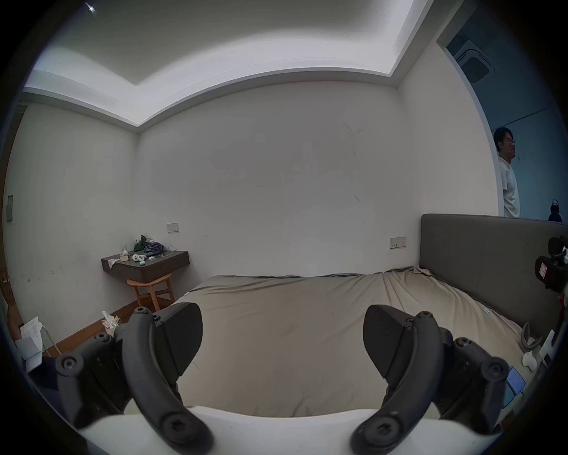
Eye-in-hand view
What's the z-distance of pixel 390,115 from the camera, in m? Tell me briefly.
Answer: Measured from the camera, pixel 390,115 is 1.168m away.
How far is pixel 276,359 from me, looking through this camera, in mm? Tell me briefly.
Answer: Pixel 276,359 appears at a camera distance of 526mm.
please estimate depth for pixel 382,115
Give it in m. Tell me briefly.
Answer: Seen from the camera, pixel 382,115 lies at a depth of 1.183m.
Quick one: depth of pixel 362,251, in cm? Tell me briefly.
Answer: The camera sees pixel 362,251 at a depth of 134.0cm.
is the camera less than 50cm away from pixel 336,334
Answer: Nope.
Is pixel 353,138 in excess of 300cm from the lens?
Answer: Nope.
